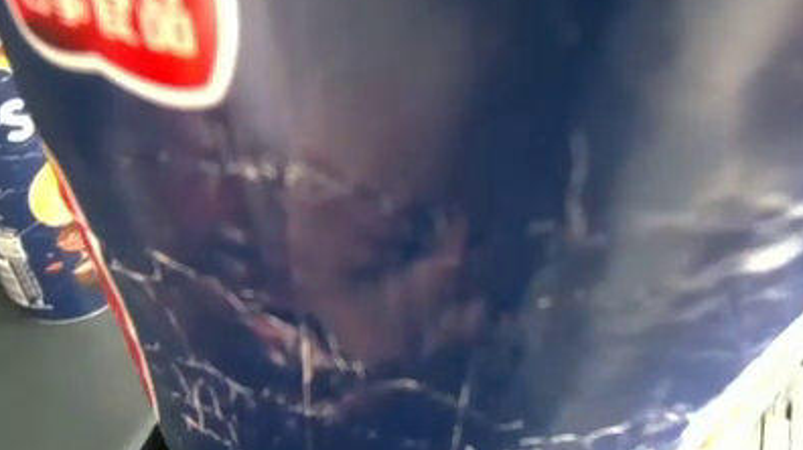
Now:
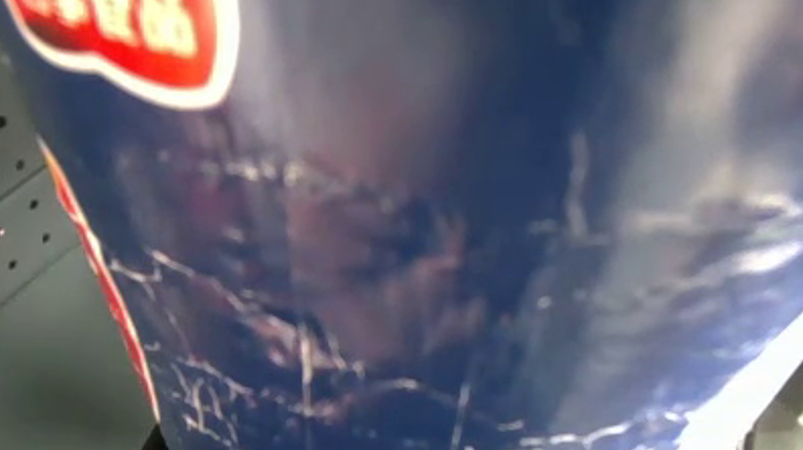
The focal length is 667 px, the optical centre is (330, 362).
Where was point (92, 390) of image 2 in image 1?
[10, 366]
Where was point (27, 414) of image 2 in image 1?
out of view
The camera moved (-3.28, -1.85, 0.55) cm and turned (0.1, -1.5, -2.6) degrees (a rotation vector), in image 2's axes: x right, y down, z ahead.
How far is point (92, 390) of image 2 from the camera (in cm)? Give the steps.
Same point in image 1: (10, 366)
Lens distortion: small
Corrected for the turn = (10, 366) rotated by (-0.1, 1.5, 2.6) degrees = (31, 353)
Shift in x = 31 - 92 = -61 px
Pixels from centre = 31 - 330 = -299 px
Depth = (focal length * move right - pixels from centre * move ahead) / shift = (667 * (-3.28) - (-299) * 0.55) / (-61) = (-2187.76 - (-164.45)) / (-61) = -2023.31 / (-61) = 33.2 cm
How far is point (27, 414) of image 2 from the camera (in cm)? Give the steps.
Same point in image 1: out of view, so can't triangulate
Depth by eye ≈ 32.0 cm
